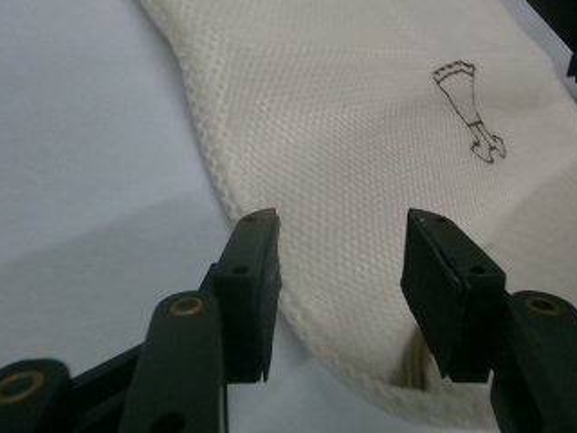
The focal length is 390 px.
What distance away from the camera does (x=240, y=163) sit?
0.511ft

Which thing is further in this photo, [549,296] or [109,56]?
[109,56]

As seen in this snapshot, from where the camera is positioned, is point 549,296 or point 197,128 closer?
point 549,296

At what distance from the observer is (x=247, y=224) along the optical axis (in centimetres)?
9.5

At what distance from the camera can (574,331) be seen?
0.196 ft

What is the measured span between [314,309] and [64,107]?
0.113 metres

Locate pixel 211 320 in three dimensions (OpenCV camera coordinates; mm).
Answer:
(-13, 17, 66)

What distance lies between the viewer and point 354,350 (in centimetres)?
13.3

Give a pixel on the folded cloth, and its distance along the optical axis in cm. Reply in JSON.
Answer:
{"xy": [356, 118], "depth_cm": 19.8}

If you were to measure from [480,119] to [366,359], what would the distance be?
0.698 feet

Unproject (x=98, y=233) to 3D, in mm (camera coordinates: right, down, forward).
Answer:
(-60, 5, 126)

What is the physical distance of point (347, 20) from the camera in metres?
0.239

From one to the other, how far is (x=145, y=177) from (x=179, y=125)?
1.12 inches

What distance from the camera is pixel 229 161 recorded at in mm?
152

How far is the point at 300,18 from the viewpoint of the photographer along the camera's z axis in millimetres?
215

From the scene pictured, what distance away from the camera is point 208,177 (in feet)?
0.493

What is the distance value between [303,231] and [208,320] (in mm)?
97

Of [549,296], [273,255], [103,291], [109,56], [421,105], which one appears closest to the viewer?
[549,296]
